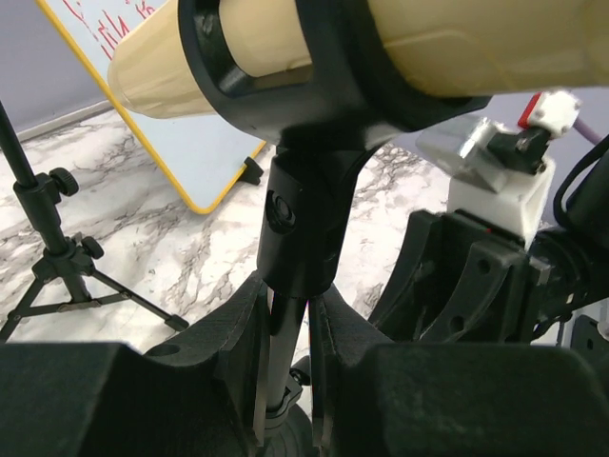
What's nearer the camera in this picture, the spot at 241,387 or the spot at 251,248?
spot at 241,387
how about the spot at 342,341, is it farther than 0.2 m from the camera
no
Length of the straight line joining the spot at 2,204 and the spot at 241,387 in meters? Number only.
0.48
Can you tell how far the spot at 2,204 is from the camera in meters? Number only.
0.43
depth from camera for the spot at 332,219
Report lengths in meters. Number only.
0.10
